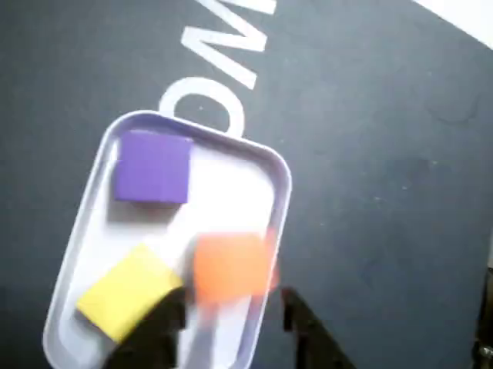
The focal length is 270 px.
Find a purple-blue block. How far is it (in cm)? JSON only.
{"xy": [152, 167], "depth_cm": 8.8}
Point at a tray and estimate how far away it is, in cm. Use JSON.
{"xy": [223, 184], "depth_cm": 11.3}
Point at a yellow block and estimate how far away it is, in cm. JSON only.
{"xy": [124, 299], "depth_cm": 9.6}
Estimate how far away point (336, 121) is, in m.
0.128
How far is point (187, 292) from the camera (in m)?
0.110
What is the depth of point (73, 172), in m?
0.097
